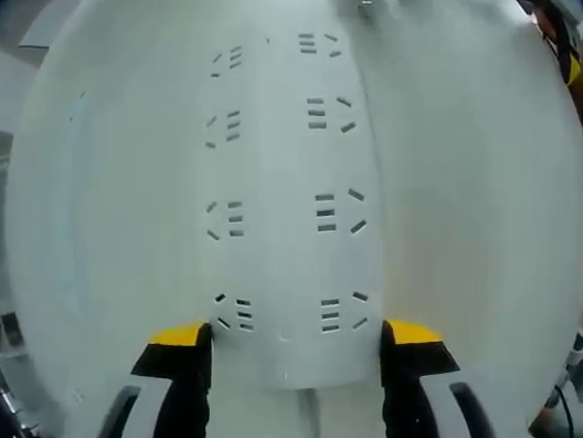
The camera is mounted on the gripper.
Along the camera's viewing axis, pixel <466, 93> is 4.4 inches out.
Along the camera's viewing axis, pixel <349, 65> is 4.0 inches out.
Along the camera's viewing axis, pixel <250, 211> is 4.0 inches out.
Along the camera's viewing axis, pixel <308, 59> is 3.8 inches out.
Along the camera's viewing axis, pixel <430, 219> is 4.6 inches out.
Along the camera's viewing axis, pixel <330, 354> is 3.7 inches out.
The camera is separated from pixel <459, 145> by 4.5 inches.
